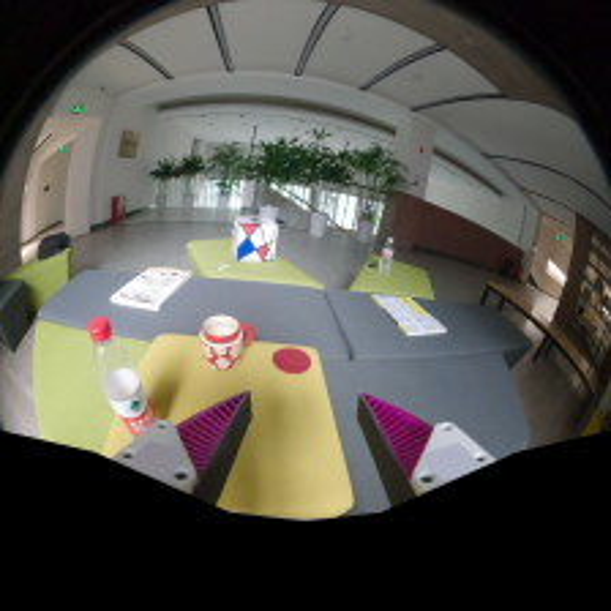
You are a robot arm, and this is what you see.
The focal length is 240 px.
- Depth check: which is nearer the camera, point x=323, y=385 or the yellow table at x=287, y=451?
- The yellow table at x=287, y=451.
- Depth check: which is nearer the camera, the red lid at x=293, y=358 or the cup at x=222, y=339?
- The cup.
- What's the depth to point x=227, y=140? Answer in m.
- 7.039 m.
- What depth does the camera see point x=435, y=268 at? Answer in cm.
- 378.9 cm.
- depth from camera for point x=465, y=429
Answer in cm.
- 43.4 cm.
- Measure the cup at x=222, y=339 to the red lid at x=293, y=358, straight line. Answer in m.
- 0.182 m.
